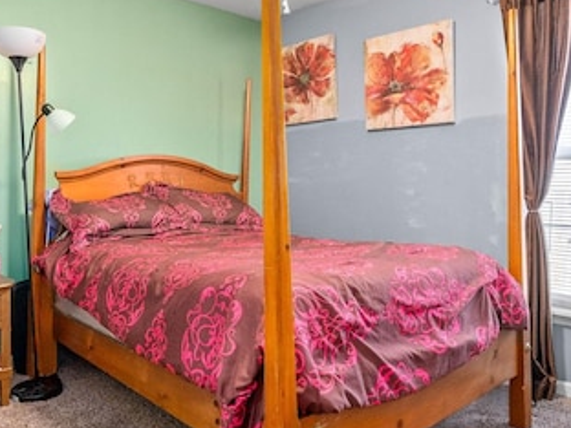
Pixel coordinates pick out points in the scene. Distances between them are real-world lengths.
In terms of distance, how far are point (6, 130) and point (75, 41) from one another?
0.73 m

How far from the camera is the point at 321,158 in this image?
13.3ft

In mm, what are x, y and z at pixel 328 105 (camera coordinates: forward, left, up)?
(3951, -310, 830)

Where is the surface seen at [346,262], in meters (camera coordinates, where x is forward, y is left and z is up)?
(2.08, -0.23, -0.18)

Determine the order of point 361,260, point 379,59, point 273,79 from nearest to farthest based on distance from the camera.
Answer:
1. point 273,79
2. point 361,260
3. point 379,59

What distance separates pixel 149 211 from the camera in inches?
120

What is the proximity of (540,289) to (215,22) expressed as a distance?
288 cm

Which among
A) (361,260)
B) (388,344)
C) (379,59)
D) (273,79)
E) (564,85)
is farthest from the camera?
(379,59)

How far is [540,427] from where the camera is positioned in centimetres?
251

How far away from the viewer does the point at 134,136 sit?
3515 millimetres

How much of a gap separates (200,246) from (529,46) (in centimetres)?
203

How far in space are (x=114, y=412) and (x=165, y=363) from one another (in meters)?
0.93

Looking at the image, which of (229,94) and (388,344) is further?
(229,94)

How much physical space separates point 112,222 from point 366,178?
1.81m

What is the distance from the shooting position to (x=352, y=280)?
1753 mm

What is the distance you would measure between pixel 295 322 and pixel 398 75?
2.47 m

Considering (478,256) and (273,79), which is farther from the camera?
(478,256)

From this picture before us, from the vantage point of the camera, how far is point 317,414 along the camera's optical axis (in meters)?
1.50

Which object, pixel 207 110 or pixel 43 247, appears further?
pixel 207 110

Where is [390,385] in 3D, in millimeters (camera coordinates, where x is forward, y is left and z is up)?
(1690, -315, -522)

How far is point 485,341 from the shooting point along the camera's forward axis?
83.0 inches

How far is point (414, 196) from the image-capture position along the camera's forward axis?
349cm

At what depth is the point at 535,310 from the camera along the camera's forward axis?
2883mm
